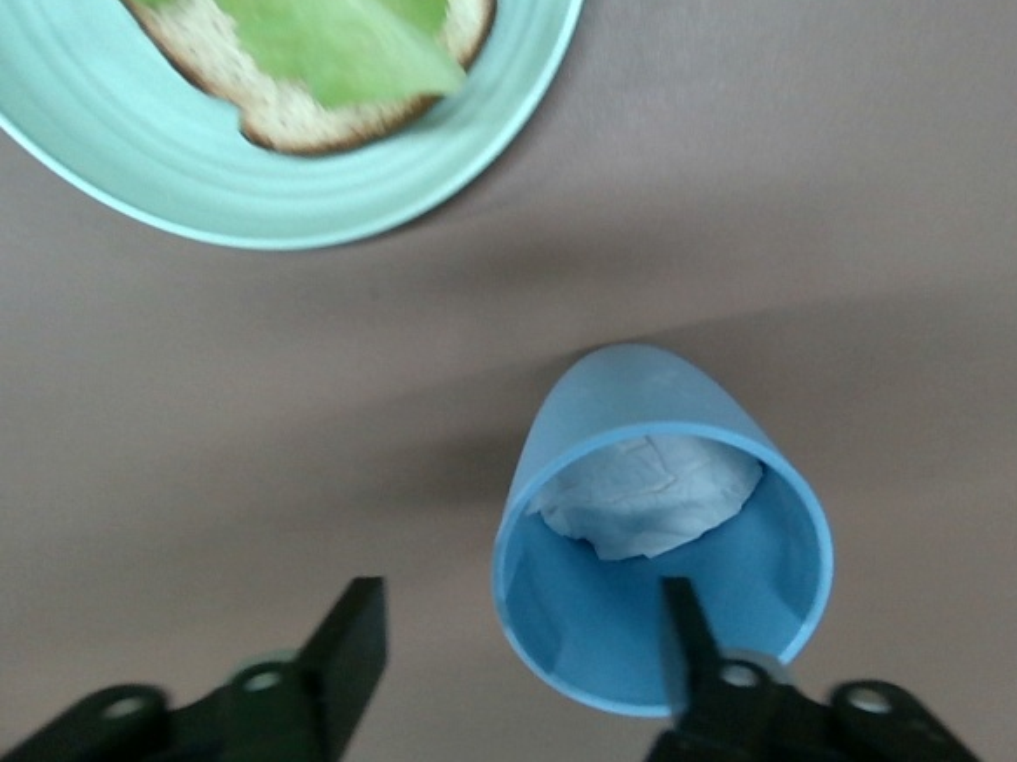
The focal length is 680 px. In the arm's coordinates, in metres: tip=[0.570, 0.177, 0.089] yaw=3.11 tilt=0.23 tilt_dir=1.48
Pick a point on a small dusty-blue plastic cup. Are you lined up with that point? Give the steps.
Small dusty-blue plastic cup: at (580, 614)
Going straight down, the gripper lands at: (521, 606)
Offset right in the picture ≈ 0.015 m
Offset up in the picture ≈ -0.022 m
Picture right, in the arm's axes = (cos(yaw), sin(yaw)) = (cos(3.11), sin(3.11)) = (-1.000, 0.032)
Picture up, in the arm's axes = (-sin(yaw), cos(yaw)) = (-0.032, -1.000)
Move = offset right × picture right + offset up × picture up = 0.015 × (-1.000, 0.032) + (-0.022) × (-0.032, -1.000) = (-0.014, 0.022) m
New position = tip + move = (0.570, 0.177) + (-0.014, 0.022) = (0.556, 0.199) m
Distance to move = √((-0.014)² + 0.022²) = 0.026 m
Lined up (within 0.02 m)? 0.026 ≥ 0.02, so no
